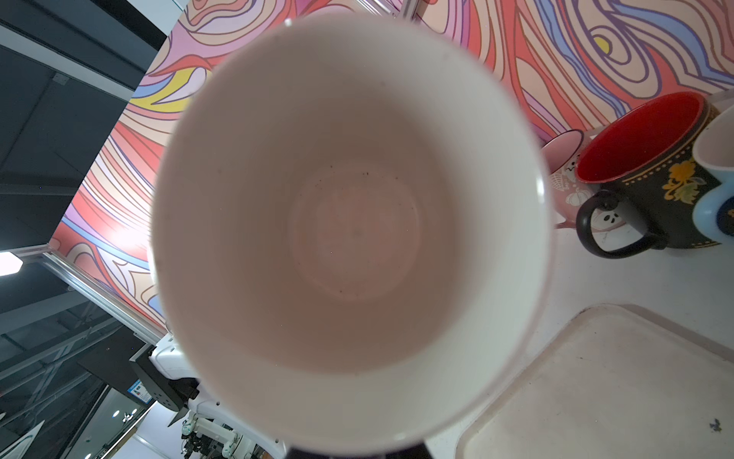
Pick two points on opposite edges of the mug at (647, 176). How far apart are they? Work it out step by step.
Real size ≈ 14.7 cm
Endpoints: (646, 103), (648, 248)
Size in pixels = √((648 − 646)² + (248 − 103)²) = 145 px
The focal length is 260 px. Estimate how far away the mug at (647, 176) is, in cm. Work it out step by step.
Depth = focal length × real size ÷ size in pixels = 260 × 14.7 ÷ 145 = 26.4 cm
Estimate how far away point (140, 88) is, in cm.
67.7
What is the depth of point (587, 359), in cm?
28.4
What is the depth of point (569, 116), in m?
0.56
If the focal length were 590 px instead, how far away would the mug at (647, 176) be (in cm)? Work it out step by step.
Depth = focal length × real size ÷ size in pixels = 590 × 14.7 ÷ 145 = 59.8 cm
